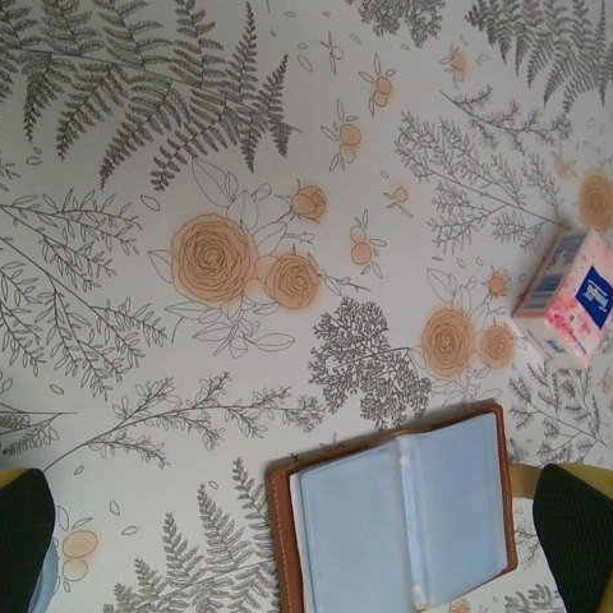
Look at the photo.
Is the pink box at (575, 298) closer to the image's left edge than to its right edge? no
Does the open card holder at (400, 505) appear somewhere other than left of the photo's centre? yes
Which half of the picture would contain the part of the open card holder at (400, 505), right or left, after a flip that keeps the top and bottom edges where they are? left
